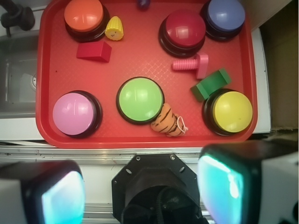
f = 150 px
**Question:** I'd like the distance from the camera to the point at (38, 119).
[A] 28.1 cm
[B] 13.0 cm
[C] 61.0 cm
**Answer:** [A]

**Question:** Need depth of the red button @ (183, 28) from the camera.
[A] 79.9 cm
[B] 45.4 cm
[C] 25.8 cm
[D] 14.7 cm
**Answer:** [C]

**Question:** Camera-to-pink button @ (74, 114) range?
[A] 5.6 cm
[B] 25.6 cm
[C] 2.6 cm
[D] 12.0 cm
**Answer:** [B]

**Question:** What's the camera depth reading for the pink bolt @ (191, 65)?
[A] 27.1 cm
[B] 15.9 cm
**Answer:** [A]

**Question:** Guess how far the green button @ (140, 99) is from the lens.
[A] 45.0 cm
[B] 78.5 cm
[C] 25.8 cm
**Answer:** [C]

